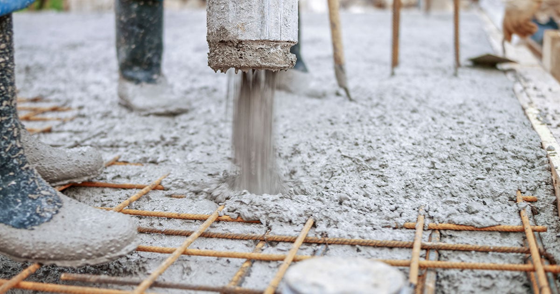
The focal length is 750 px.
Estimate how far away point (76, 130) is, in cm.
192.0
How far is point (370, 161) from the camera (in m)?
1.56
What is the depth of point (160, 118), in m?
1.97
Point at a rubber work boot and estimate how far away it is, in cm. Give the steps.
Position in the image: (61, 161)
Edge pixels: (23, 149), (100, 171)
Size in the image = √((100 - 23)² + (171 - 149)²) = 80 px
Physical size ≈ 16.0 cm
Distance from the camera = focal length · physical size / size in the image = 750 · 16.0 / 80 = 150.0 cm
